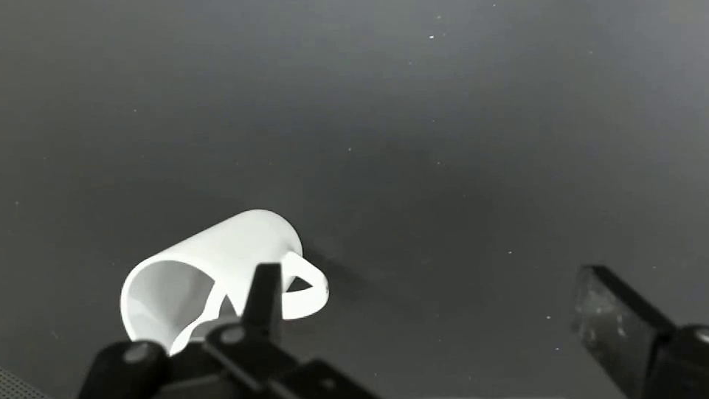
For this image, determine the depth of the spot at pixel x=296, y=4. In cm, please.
38.4 cm
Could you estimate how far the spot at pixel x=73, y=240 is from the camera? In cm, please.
49.1 cm
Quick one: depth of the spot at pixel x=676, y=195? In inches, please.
14.2 in
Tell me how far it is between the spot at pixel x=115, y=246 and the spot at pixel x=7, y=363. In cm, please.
21.4 cm
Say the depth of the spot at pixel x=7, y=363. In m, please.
0.553 m
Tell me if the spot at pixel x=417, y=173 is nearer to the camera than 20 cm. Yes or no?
No
